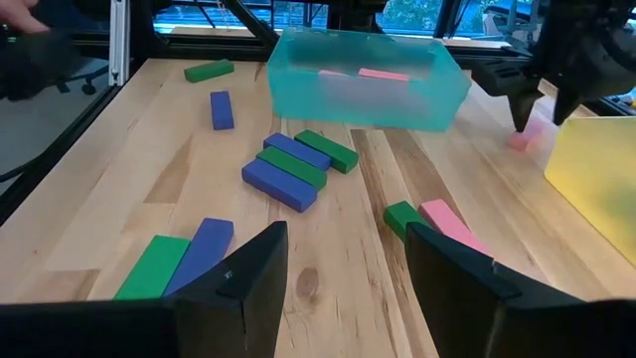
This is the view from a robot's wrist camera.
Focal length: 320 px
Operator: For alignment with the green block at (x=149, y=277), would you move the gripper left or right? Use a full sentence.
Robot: The side of the gripper that the green block at (x=149, y=277) is on is the left.
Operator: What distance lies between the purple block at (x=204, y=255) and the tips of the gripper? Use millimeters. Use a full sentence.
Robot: The distance separating the purple block at (x=204, y=255) from the fingertips is 167 mm.
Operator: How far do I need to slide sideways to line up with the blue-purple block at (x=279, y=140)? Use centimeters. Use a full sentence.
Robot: The left/right displacement of the blue-purple block at (x=279, y=140) relative to the tool tip is 6.0 cm left.
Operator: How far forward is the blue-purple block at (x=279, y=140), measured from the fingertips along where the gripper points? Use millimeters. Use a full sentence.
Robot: Moving straight along its axis, the tool tip reaches the level of the blue-purple block at (x=279, y=140) after 255 mm.
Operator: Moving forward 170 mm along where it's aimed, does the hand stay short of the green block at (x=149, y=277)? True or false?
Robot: false
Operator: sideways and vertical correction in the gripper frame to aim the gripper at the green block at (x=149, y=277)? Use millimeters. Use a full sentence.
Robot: In gripper coordinates, pointing the fingers straight at the green block at (x=149, y=277) calls for a shift of 132 mm left and 86 mm down.
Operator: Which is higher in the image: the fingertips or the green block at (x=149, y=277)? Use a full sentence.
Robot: In the image, the fingertips appear higher than the green block at (x=149, y=277).
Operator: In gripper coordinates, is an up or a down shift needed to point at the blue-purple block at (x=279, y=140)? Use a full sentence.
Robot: In gripper coordinates, the vertical direction toward the blue-purple block at (x=279, y=140) is down.
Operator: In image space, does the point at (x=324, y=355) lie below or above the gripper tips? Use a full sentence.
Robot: In the picture, the point at (x=324, y=355) is below the gripper tips.
